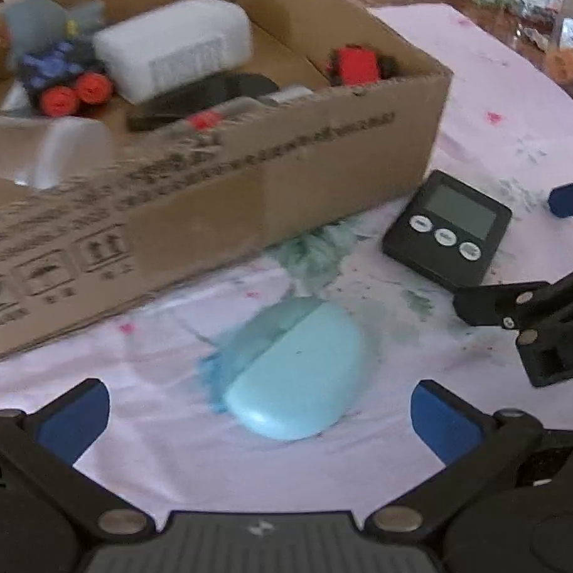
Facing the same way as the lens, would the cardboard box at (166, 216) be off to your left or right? Left
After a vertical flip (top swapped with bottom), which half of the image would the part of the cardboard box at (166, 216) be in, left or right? Left
